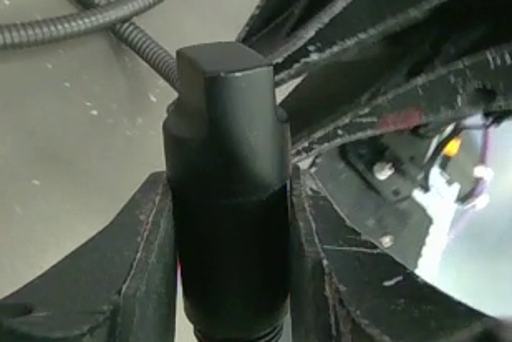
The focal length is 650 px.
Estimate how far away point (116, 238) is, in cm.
10.4
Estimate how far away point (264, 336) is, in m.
0.14
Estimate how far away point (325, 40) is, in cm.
17.1
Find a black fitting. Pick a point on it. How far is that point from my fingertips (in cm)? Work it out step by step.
Where the fingertips would meet: pixel (234, 187), depth ≈ 14.9 cm
Black fitting: pixel (226, 120), depth ≈ 12.1 cm
Forward = object depth − fingertip depth = 12.1 − 14.9 = -2.8 cm
Right of the fingertips ≈ -0.2 cm
Down from the fingertips ≈ -1.6 cm
Distance = √(forward² + right² + down²) = √((-2.8)² + (-0.2)² + (-1.6)²) = 3.2 cm
